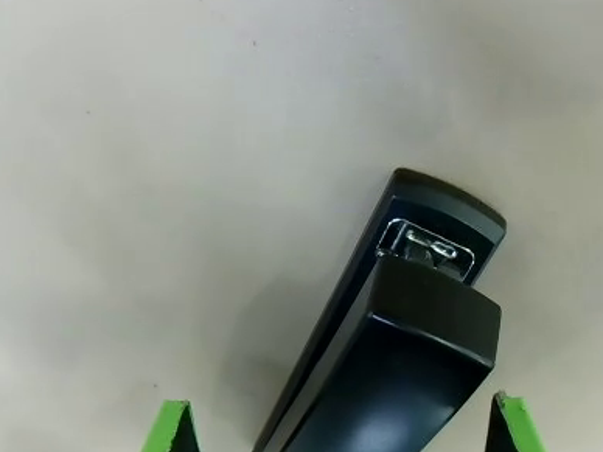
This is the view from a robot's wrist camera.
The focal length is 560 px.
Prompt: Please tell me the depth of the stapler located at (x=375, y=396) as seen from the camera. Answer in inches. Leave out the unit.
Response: 4.2

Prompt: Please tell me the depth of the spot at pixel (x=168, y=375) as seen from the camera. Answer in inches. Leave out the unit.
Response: 7.5

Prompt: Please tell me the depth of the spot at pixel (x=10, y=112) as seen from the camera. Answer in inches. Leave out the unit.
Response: 6.4

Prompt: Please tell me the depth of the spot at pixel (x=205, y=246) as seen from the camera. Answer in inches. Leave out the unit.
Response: 6.5

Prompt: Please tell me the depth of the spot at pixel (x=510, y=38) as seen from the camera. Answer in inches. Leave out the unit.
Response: 4.9

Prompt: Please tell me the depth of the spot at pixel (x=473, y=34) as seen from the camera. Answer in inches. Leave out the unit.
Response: 5.0

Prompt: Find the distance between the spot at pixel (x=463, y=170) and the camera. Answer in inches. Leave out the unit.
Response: 5.5

